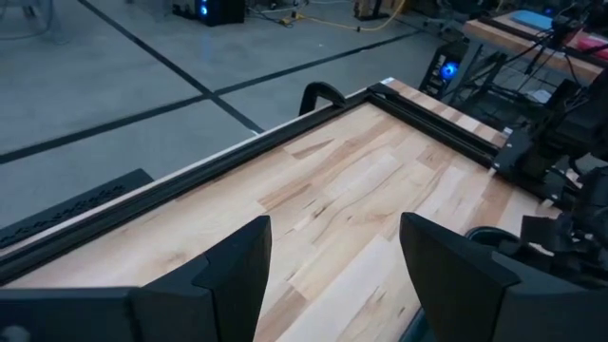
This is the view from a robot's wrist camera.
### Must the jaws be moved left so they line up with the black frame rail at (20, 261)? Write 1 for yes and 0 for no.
1

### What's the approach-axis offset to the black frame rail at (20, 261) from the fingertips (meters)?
about 0.160m

